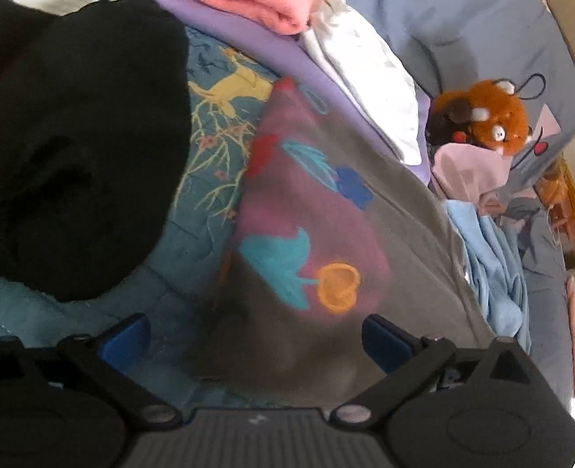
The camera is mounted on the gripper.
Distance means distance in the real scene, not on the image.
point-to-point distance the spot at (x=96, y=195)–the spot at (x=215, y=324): 8 cm
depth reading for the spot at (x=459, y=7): 47 cm
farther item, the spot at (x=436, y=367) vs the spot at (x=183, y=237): the spot at (x=183, y=237)
